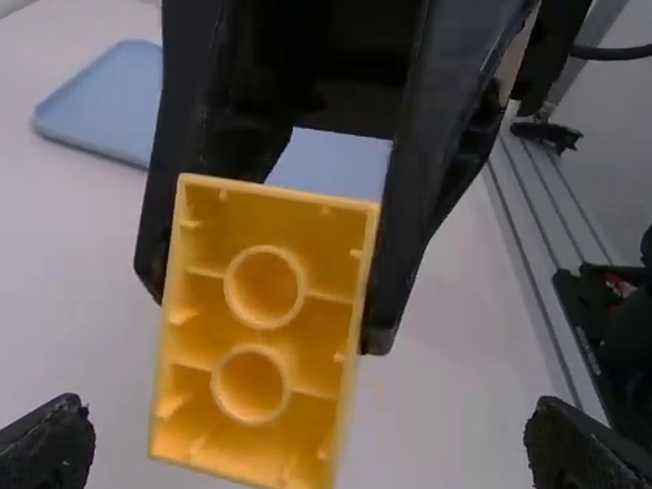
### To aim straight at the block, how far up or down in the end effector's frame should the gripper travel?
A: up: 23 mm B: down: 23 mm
A

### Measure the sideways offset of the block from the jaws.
Left: 8 mm.

